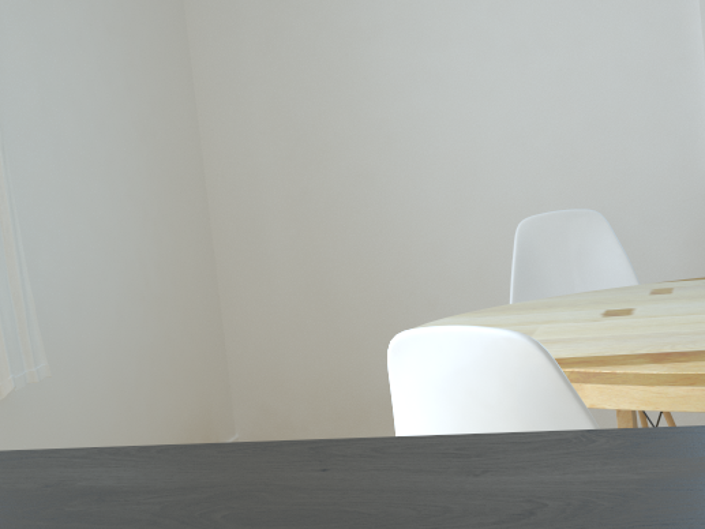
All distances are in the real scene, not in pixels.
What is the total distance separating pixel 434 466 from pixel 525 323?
6.11 ft

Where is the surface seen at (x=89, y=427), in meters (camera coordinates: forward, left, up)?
(3.73, 0.80, -0.49)

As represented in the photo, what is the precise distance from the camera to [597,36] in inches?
162

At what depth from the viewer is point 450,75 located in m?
4.29

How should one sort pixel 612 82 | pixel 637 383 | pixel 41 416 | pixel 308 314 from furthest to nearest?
pixel 308 314 > pixel 612 82 > pixel 41 416 > pixel 637 383

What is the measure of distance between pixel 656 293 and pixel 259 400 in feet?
7.13

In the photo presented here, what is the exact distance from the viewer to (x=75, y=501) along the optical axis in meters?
0.84

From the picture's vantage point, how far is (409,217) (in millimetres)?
4406

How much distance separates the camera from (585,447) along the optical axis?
32.3 inches

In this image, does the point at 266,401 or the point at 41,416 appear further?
the point at 266,401

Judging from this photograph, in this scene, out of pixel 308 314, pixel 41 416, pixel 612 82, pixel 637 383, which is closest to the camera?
pixel 637 383

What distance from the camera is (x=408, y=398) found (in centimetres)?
178

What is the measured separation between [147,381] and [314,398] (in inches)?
30.0

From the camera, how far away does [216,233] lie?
4.65 meters

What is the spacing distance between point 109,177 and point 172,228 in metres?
0.45

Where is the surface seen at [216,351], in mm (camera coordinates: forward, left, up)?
(4620, 518, -327)

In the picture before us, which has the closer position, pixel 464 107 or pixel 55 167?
pixel 55 167

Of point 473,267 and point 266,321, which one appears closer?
point 473,267

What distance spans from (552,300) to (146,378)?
1.67 m

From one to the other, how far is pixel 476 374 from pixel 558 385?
0.38 ft

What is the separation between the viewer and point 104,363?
3.84 metres

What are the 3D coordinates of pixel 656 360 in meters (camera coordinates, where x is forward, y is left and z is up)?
(2.12, -0.53, -0.17)

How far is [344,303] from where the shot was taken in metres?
4.53
